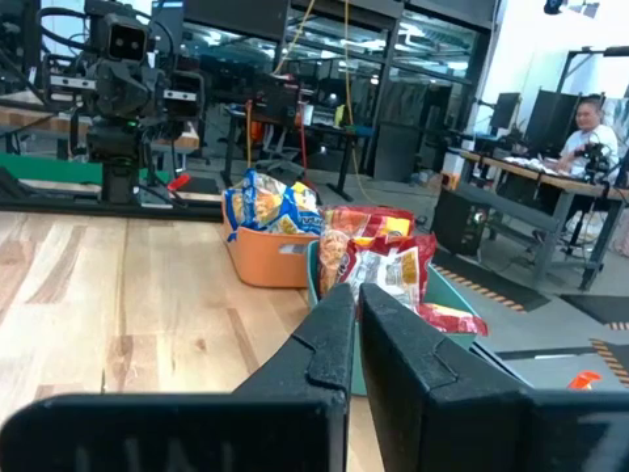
How far away from the viewer does the spot at pixel (578, 121) sit? [centimeters]
326
What is the direct line distance between the spot at pixel (399, 116) and the spot at pixel (578, 121)? [centimeters]
267
How far is the spot at pixel (540, 342) from where the picture was taken? [centimeters]
239
i need the depth for the spot at pixel (399, 116)
[centimeters]
566
